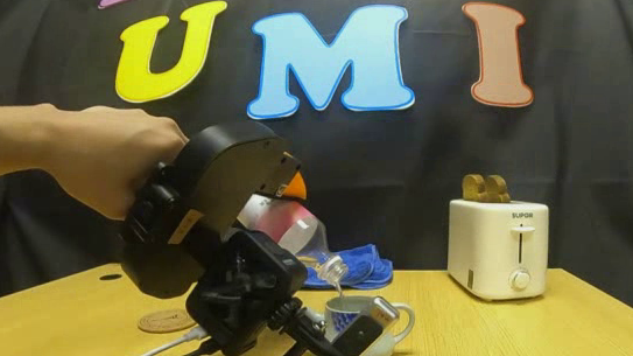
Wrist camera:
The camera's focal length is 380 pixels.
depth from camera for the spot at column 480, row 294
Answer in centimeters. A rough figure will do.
It's about 50 centimeters away.

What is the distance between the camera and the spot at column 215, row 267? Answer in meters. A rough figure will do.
Roughly 0.22 meters from the viewpoint.

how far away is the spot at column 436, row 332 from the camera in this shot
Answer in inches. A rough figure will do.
Its depth is about 15 inches.

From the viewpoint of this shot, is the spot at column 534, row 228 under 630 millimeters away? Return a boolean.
True

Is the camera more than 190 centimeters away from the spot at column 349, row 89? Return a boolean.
False

